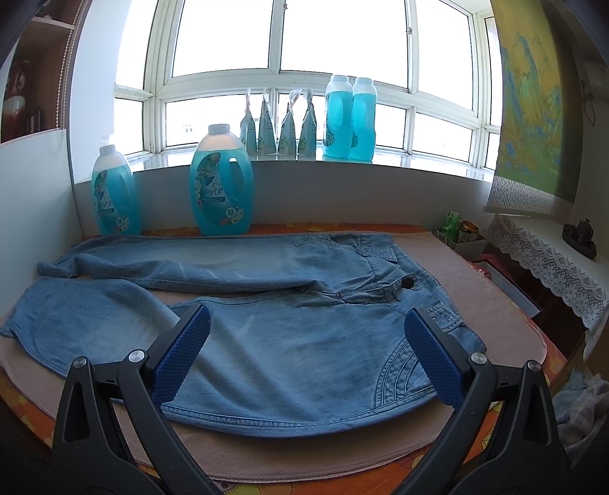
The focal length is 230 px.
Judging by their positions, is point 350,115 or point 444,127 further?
point 444,127

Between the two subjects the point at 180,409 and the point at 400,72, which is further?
the point at 400,72

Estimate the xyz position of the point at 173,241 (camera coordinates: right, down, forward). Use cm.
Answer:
(-32.7, -0.4, 51.5)

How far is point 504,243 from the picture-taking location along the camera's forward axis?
0.73m

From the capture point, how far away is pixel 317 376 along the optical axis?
232 millimetres

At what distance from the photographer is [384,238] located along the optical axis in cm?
54.7

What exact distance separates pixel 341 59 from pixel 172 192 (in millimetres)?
1182

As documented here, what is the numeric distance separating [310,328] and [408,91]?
1.52 m

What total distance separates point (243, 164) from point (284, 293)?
0.33 meters

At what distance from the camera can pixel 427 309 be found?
317 mm

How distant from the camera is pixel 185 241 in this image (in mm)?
517

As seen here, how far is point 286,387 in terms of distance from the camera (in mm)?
215

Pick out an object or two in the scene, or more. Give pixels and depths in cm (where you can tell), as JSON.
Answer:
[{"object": "lace-covered shelf", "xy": [551, 262]}, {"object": "pants", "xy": [266, 335], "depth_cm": 28.4}]

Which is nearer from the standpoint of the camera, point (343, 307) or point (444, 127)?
point (343, 307)

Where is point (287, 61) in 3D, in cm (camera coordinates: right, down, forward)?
(-10.2, -100.9, 101.5)

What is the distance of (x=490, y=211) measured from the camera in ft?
2.33

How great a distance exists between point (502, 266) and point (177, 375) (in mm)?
1064

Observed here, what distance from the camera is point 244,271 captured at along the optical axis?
16.45 inches
